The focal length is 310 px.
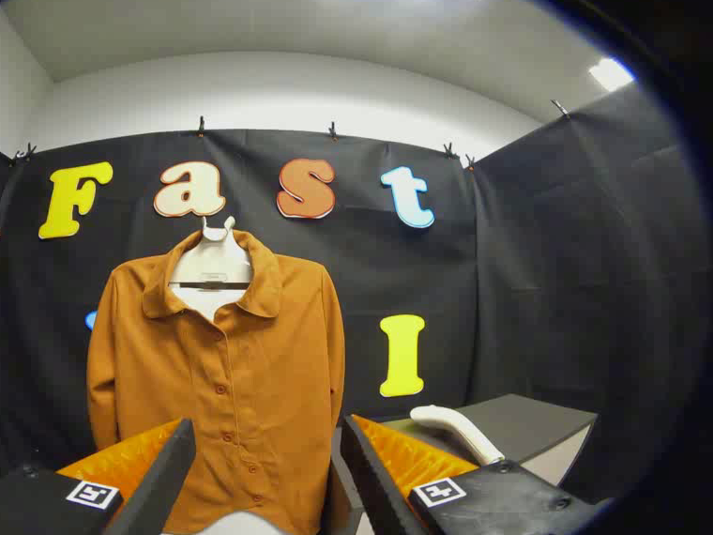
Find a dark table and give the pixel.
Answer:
(536, 420)

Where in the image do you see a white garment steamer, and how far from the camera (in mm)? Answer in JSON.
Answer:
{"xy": [459, 432], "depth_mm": 443}

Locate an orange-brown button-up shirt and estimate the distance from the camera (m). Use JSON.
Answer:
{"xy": [221, 383], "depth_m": 0.405}

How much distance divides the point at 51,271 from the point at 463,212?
154.2cm

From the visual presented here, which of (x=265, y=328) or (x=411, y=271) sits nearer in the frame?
(x=265, y=328)

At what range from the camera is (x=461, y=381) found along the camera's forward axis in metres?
1.077

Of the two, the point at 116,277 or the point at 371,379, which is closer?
the point at 116,277

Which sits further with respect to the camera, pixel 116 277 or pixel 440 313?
pixel 440 313

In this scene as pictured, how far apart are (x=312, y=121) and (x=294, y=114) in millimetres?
85

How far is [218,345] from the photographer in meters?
0.420

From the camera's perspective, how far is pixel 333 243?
1011 millimetres

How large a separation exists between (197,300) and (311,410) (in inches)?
10.77

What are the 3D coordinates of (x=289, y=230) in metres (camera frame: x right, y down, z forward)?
(-0.212, -0.139, 0.970)

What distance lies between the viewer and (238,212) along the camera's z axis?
0.914 m

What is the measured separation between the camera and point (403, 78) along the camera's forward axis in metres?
1.477

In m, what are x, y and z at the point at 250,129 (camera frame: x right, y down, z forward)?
(-0.361, -0.615, 1.011)

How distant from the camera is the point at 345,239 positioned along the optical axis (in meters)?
1.027

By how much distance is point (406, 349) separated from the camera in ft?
3.343

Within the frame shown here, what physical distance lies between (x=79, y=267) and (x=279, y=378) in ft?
2.567

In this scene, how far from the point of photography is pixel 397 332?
1.020m
